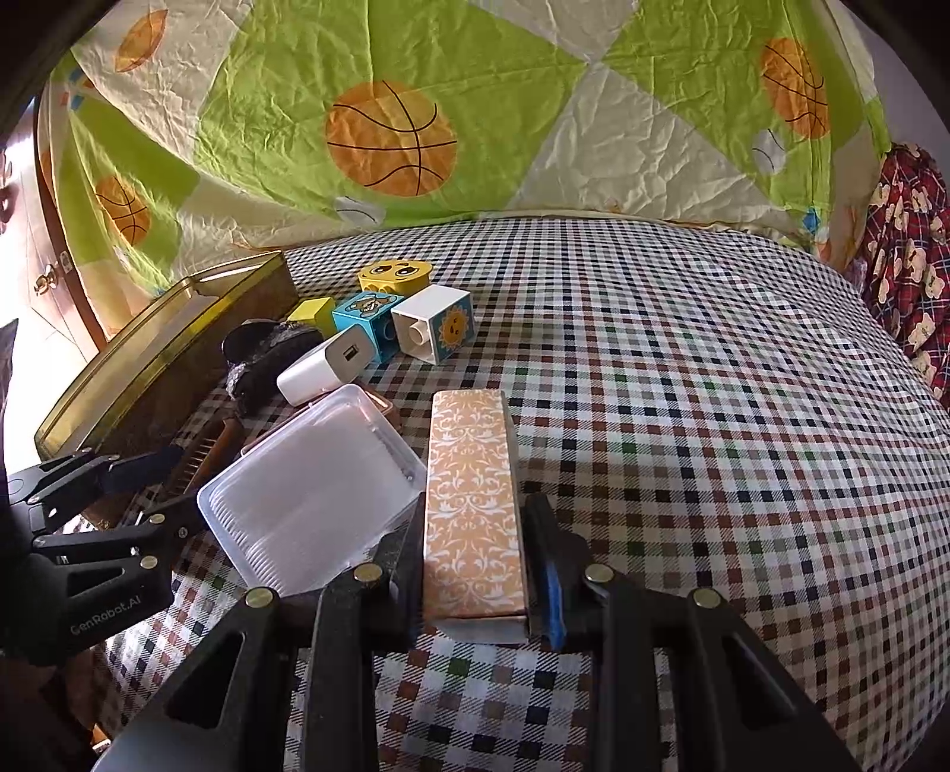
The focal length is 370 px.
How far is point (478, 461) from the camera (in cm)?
9.9
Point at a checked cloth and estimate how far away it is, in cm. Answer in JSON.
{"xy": [713, 408], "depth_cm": 16.3}
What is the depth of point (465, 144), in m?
0.331
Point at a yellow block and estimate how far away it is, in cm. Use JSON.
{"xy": [314, 312], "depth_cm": 21.9}
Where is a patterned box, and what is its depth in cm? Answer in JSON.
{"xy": [473, 575], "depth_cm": 7.6}
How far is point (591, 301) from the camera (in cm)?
24.6
